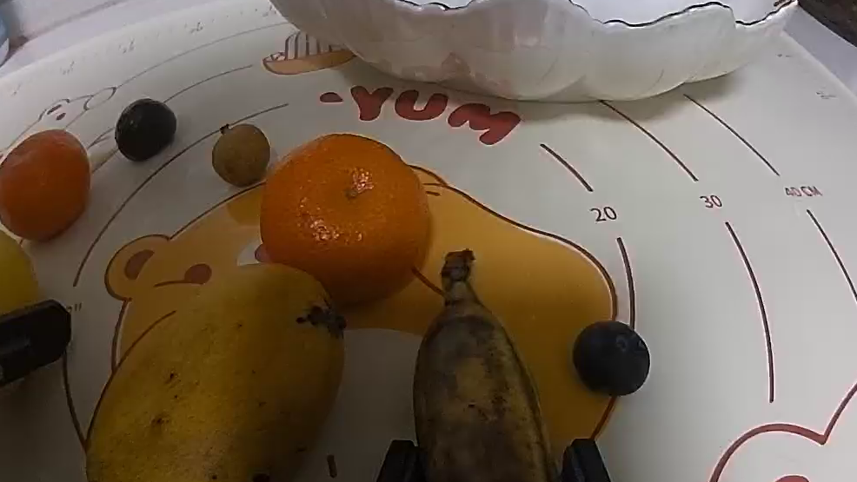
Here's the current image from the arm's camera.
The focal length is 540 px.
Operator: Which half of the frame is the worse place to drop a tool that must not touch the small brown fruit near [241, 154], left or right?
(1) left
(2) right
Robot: 1
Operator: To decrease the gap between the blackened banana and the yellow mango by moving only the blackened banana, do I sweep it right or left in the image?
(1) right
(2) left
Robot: 2
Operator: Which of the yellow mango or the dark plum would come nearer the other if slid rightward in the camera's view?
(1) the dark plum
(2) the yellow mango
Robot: 2
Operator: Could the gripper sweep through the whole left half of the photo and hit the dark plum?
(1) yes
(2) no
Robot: 2
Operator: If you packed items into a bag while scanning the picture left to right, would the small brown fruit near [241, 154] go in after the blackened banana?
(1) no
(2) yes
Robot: 1
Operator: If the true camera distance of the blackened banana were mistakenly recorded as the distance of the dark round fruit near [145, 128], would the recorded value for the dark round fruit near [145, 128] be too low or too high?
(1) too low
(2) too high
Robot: 1
